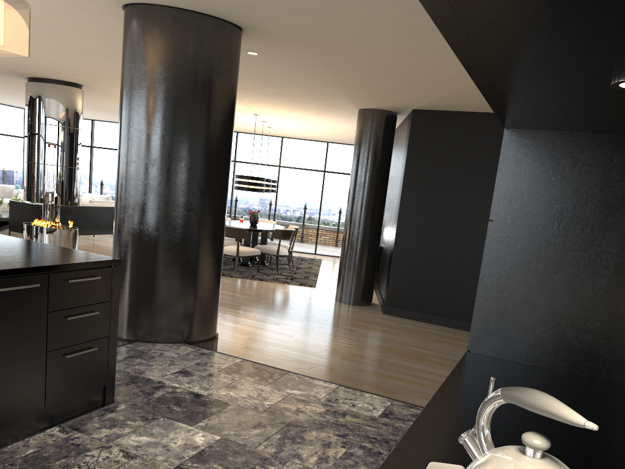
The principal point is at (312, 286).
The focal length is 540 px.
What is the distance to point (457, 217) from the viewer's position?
6877 millimetres

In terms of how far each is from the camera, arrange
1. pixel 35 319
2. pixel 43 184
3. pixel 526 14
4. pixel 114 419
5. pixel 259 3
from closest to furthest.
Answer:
pixel 526 14 → pixel 35 319 → pixel 114 419 → pixel 259 3 → pixel 43 184

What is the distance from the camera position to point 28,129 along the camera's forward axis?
820 cm

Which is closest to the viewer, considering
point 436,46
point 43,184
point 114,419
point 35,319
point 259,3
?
point 35,319

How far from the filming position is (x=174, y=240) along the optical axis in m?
4.20

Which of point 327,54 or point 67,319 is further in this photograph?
point 327,54

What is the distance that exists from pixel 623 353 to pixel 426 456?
41.1 inches

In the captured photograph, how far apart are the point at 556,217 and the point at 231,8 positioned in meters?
2.92

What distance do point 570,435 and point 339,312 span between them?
587 centimetres

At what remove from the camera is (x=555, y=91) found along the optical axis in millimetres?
1257

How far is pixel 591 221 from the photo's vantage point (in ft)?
5.91

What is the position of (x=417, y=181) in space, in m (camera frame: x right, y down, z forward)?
(1.38, -1.37, 7.04)

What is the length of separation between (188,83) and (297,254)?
9093 mm

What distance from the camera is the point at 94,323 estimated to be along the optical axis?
289 centimetres

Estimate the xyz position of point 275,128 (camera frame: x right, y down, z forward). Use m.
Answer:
(-0.77, -3.30, 11.29)

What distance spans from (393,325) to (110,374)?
4329 millimetres

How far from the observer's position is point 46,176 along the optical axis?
324 inches

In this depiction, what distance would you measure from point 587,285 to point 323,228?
11.6 meters

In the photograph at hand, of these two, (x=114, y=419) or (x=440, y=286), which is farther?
(x=440, y=286)

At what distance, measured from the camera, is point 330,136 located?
11616 mm

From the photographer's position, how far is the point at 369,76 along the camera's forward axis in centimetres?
539

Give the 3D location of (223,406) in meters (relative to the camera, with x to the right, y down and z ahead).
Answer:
(-0.54, 0.73, 3.26)

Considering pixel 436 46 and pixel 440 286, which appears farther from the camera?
pixel 440 286
